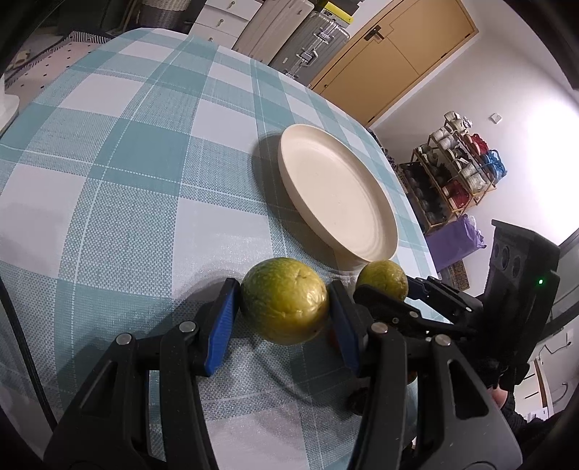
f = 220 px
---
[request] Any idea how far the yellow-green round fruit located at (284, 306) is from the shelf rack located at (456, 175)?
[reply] Roughly 1830 mm in a straight line.
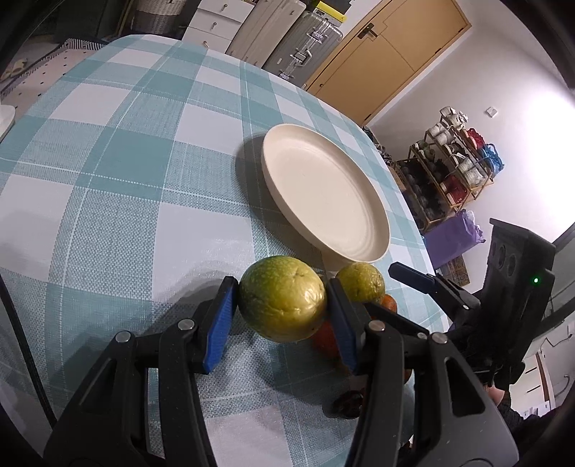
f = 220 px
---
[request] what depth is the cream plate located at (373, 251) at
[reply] Maybe 248 mm.
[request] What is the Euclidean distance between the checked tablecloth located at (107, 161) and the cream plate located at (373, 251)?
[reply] ~286 mm
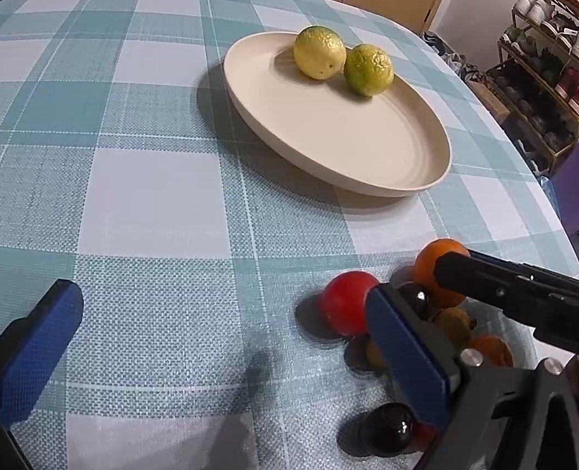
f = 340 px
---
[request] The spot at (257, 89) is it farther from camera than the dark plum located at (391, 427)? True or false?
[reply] true
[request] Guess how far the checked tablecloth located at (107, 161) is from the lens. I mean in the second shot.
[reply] Looks like 128 mm.
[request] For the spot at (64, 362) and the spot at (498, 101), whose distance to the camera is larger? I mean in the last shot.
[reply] The more distant is the spot at (498, 101).
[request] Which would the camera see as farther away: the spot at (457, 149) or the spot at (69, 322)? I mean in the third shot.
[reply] The spot at (457, 149) lies farther out.
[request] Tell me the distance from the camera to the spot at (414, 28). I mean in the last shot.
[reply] I'd say 2156 mm.
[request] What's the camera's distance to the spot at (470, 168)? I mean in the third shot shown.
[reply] Estimated at 307 mm.
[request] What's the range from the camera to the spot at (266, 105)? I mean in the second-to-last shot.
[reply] It's 319 mm away.
